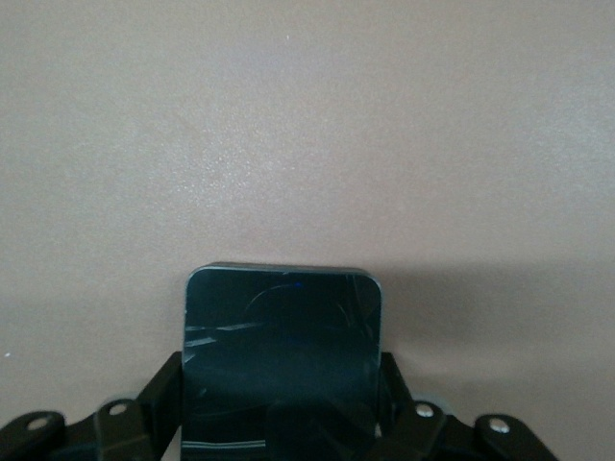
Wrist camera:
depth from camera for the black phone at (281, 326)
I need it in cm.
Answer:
Roughly 13.4 centimeters.
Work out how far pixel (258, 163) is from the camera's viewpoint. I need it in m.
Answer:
Roughly 0.153 meters.
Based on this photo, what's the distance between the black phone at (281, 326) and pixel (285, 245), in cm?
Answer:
Roughly 3.4 centimeters.
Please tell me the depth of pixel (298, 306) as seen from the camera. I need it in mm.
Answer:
Roughly 134 millimeters.
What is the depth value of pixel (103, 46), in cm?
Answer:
Roughly 15.5 centimeters.
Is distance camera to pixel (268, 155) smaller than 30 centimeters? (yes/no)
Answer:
Yes.
